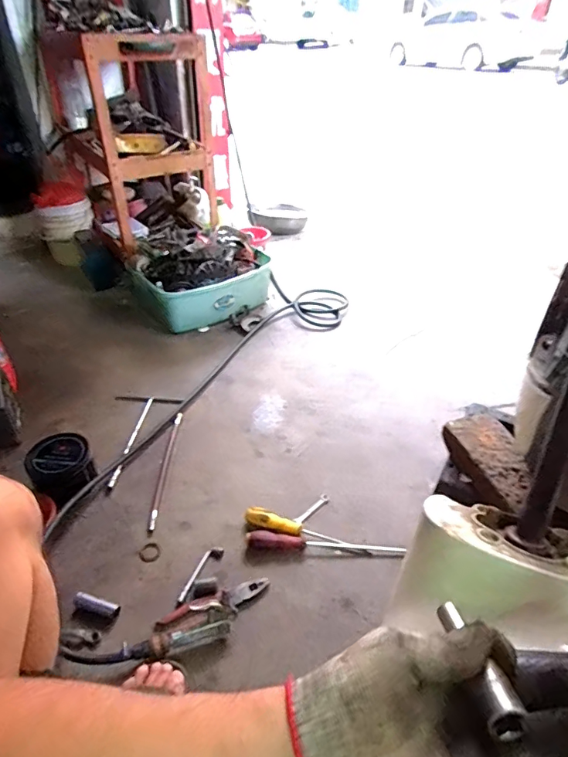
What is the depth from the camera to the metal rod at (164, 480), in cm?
101.5
